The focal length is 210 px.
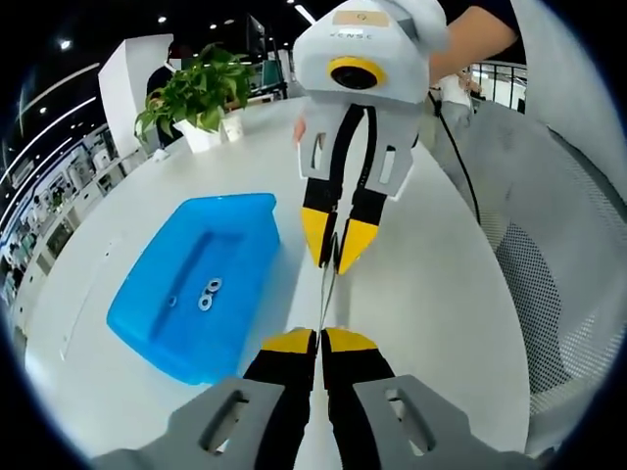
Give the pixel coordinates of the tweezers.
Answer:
(323, 295)

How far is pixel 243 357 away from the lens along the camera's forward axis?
0.416 feet

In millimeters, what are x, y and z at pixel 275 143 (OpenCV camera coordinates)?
(-100, -229, 466)

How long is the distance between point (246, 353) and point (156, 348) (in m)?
0.091

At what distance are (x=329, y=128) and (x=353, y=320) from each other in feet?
0.453

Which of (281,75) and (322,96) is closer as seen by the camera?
(322,96)

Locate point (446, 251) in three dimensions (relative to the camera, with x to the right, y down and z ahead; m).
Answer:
(0.130, 0.015, 0.178)

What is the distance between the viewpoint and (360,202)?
13.4 centimetres

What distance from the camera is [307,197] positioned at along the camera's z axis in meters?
0.146

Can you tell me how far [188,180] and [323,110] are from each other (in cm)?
38.8

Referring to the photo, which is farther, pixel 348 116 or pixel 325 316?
pixel 325 316

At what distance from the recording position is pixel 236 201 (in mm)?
192

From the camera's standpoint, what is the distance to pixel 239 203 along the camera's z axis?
0.193 meters

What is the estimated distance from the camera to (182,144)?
2.458ft

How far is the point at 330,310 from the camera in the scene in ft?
0.496

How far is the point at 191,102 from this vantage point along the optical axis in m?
0.389

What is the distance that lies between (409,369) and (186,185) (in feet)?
1.525

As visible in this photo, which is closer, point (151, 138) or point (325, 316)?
point (325, 316)
